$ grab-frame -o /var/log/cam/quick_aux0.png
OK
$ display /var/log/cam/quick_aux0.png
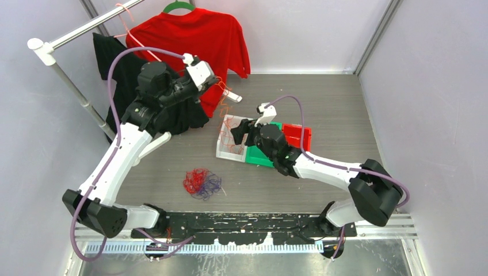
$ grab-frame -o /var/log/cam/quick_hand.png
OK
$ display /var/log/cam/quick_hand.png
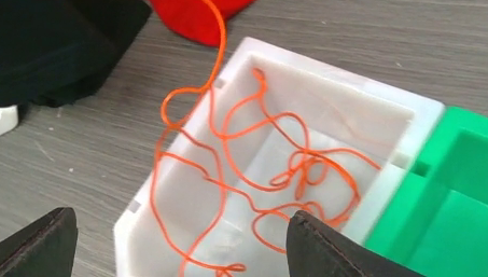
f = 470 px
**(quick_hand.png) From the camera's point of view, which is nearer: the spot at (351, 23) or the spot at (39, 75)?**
The closer one is the spot at (39, 75).

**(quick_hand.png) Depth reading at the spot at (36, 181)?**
The depth is 399mm.

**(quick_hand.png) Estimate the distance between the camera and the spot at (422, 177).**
Roughly 222mm from the viewpoint.

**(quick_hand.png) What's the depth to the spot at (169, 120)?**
It's about 375mm away.

